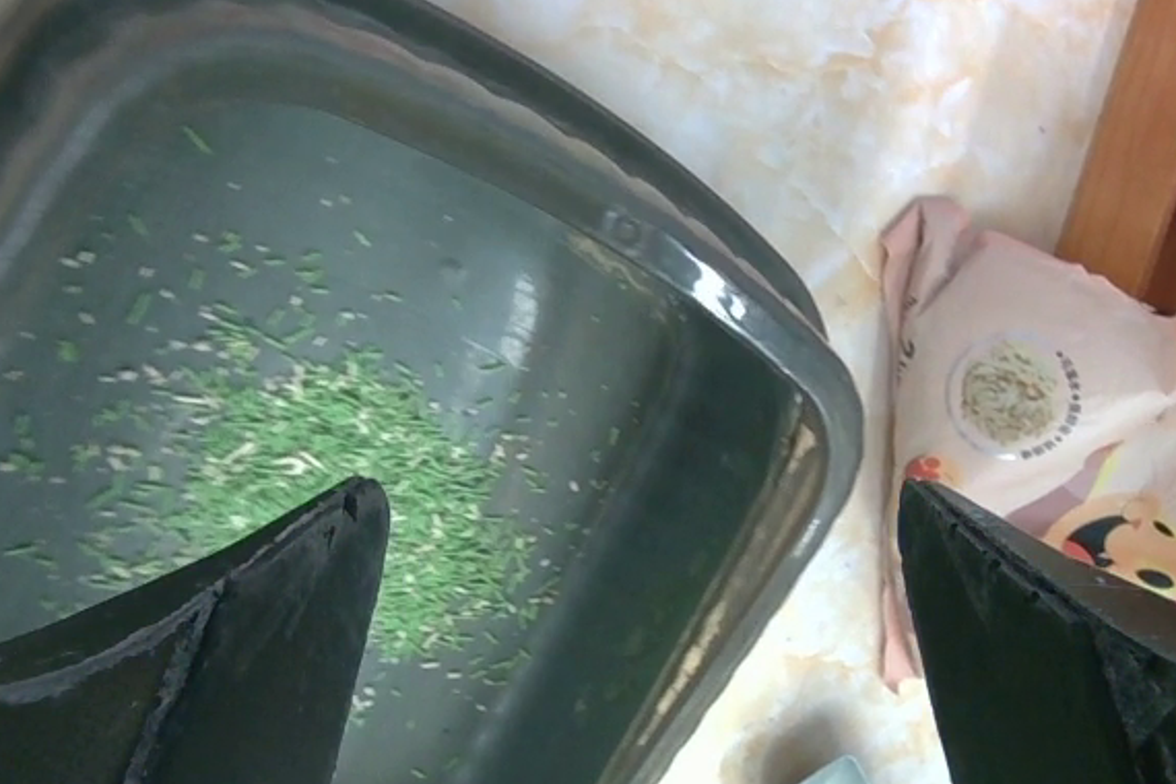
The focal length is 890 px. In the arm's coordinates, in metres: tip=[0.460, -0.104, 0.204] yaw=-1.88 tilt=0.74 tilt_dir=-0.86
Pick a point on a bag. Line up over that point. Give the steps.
Bag: pixel (1168, 440)
Where the gripper would land: (414, 326)
Offset right in the image ≈ 0.246 m
Offset up in the image ≈ -0.042 m
Image right, in the arm's axes = (cos(yaw), sin(yaw)) = (cos(-1.88), sin(-1.88)) = (-0.304, -0.953)
Image up, in the arm's axes = (-sin(yaw), cos(yaw)) = (0.953, -0.304)
Move = offset right · image right + offset up · image up = 0.246 · (-0.304, -0.953) + (-0.042) · (0.953, -0.304) = (-0.115, -0.222) m
Target = tip + move = (0.460, -0.104) + (-0.115, -0.222) = (0.345, -0.326) m
Distance to move = √((-0.115)² + (-0.222)²) = 0.250 m
Lined up to begin with (within 0.02 m)? 0.250 ≥ 0.02, so no
